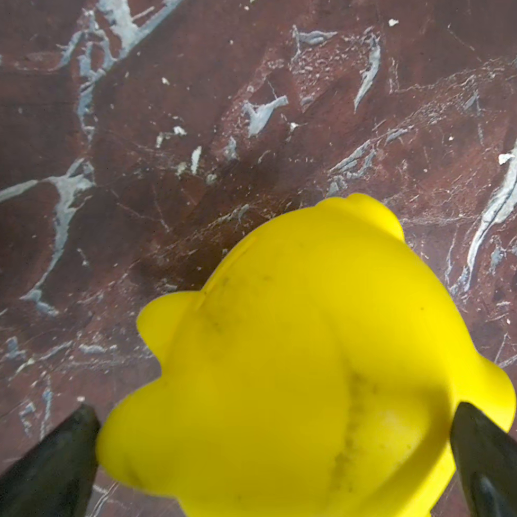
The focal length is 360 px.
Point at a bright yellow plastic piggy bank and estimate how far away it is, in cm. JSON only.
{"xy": [323, 362], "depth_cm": 9.0}
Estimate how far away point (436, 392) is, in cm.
9.3
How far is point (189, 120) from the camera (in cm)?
16.8
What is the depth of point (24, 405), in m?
0.16
